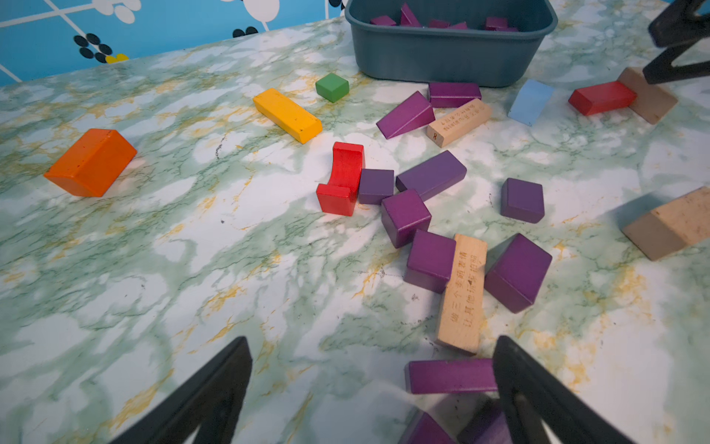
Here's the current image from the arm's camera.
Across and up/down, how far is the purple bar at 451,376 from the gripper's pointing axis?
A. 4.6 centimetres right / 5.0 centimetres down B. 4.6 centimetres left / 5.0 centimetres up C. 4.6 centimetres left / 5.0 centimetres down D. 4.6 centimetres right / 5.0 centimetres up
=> A
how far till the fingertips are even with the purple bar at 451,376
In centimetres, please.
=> 2.0 centimetres.
